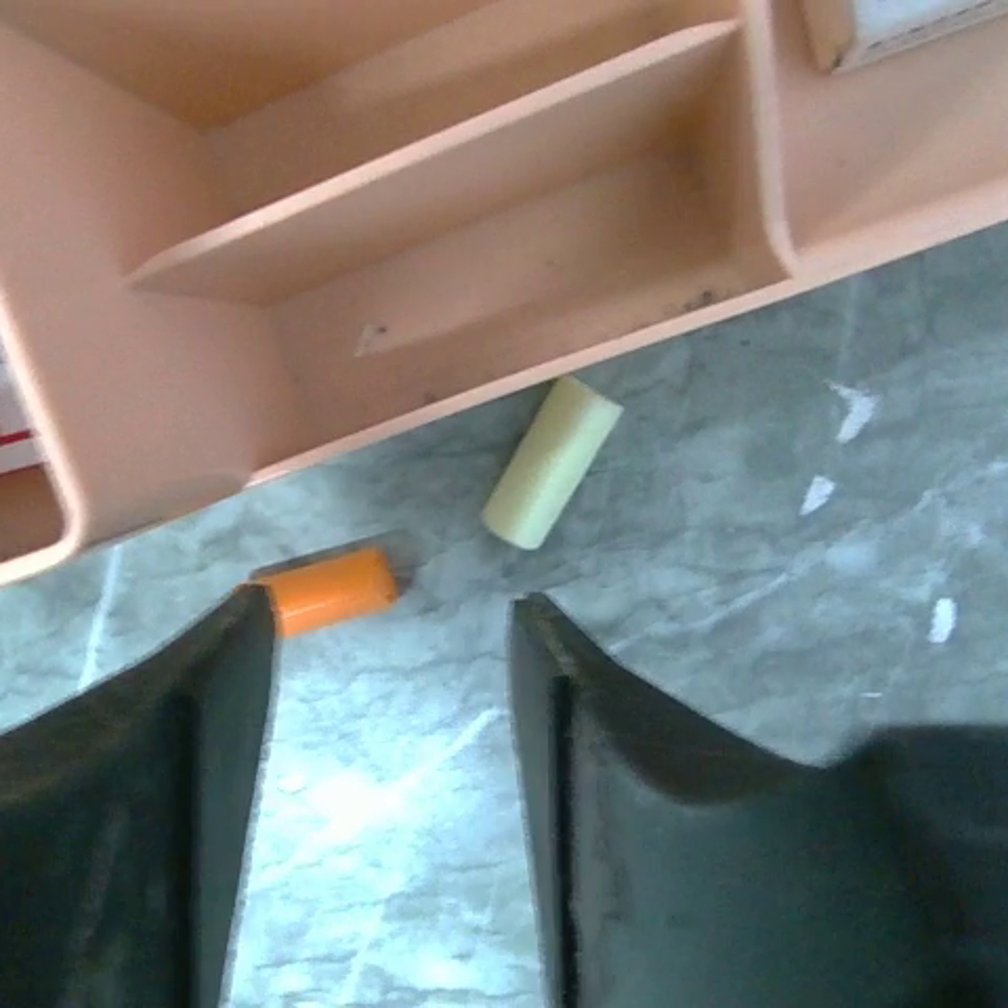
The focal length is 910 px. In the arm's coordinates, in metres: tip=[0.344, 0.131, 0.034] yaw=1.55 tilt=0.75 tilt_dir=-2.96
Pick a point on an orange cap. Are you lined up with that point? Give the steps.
Orange cap: pixel (334, 589)
Going straight down, the gripper lands at: (427, 576)
Offset right in the image ≈ -0.016 m
Offset up in the image ≈ -0.001 m
Image right, in the arm's axes = (cos(yaw), sin(yaw)) = (cos(1.55), sin(1.55)) = (0.021, 1.000)
Image up, in the arm's axes = (-sin(yaw), cos(yaw)) = (-1.000, 0.021)
Move = offset right × image right + offset up × image up = -0.016 × (0.021, 1.000) + (-0.001) × (-1.000, 0.021) = (0.001, -0.016) m
Target = tip + move = (0.344, 0.131) + (0.001, -0.016) = (0.345, 0.115) m
Distance to move = √(0.001² + (-0.016)²) = 0.016 m
Lined up (within 0.02 m)? 0.016 < 0.02, so yes
